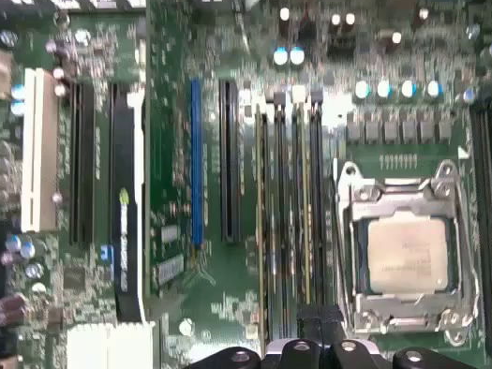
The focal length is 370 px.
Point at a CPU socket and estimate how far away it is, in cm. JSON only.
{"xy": [407, 276], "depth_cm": 20.0}
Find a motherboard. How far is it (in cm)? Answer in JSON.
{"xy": [214, 171], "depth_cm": 20.9}
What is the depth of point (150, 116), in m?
0.141
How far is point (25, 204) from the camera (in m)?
0.189
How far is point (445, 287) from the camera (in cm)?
20.2
